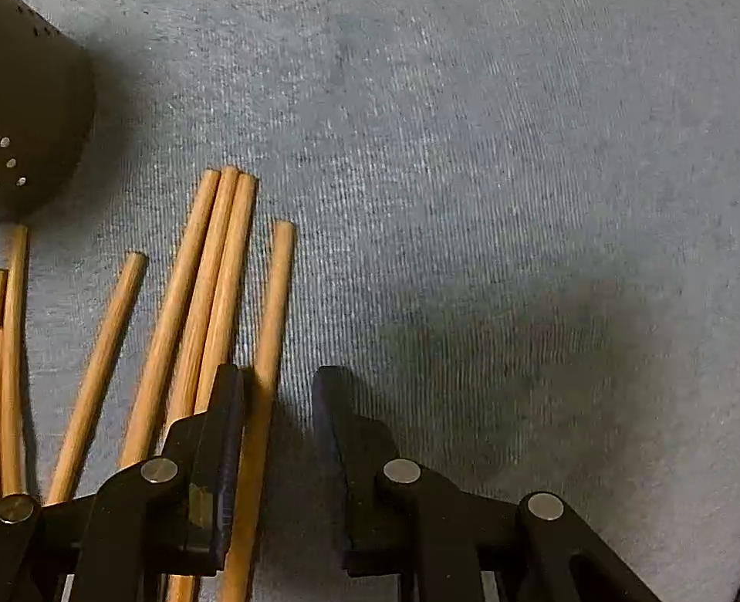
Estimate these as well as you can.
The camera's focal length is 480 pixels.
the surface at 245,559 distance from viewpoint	5.1 in
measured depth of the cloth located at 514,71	5.1 in
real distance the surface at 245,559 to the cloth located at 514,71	6.7 in
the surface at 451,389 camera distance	5.2 in
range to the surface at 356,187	5.2 in
